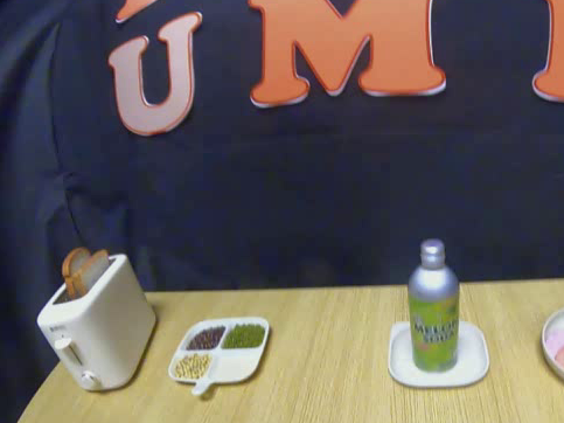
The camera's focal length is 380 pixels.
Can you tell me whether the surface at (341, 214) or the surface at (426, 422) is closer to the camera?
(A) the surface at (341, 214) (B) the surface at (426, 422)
(B) the surface at (426, 422)
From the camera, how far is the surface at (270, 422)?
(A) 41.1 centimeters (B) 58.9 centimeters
(A) 41.1 centimeters
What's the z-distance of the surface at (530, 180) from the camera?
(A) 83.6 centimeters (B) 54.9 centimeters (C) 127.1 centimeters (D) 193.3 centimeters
(B) 54.9 centimeters
